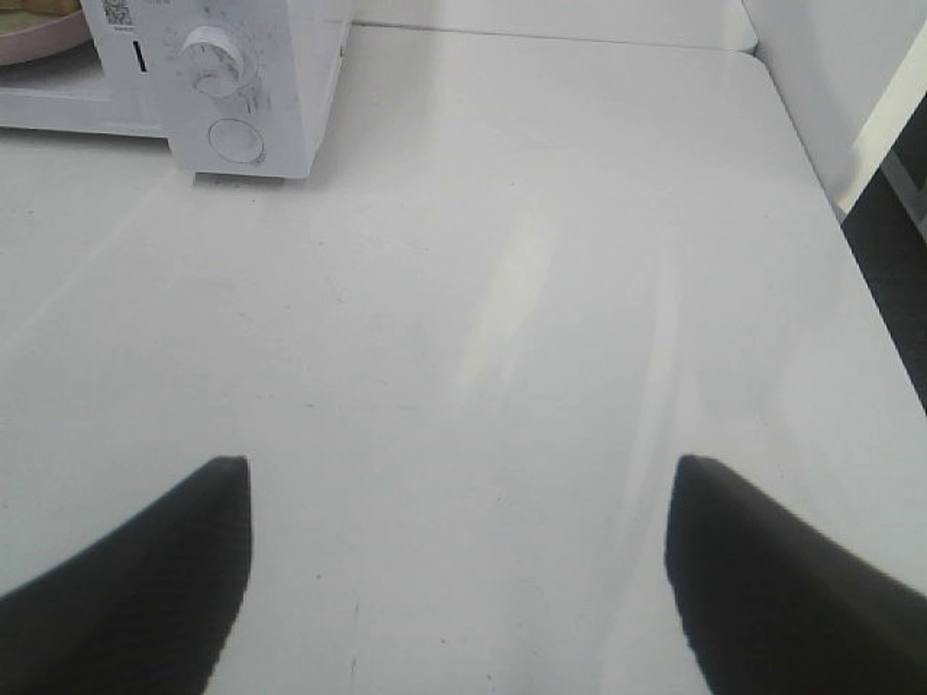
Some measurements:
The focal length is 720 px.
<question>On which side should I place a label so it stays clear of the round button at (236, 141), left or right?
[A] right
[B] left</question>
<answer>A</answer>
<question>Imagine wiping the image blank with a sideways stroke beginning at the right border. Does the round button at (236, 141) vanish ahead of the centre point?
[A] yes
[B] no</question>
<answer>B</answer>
<question>Which half of the photo would a careless crop have to discard to lose the part of the microwave at (226, 78), left or right?
[A] left
[B] right</question>
<answer>A</answer>
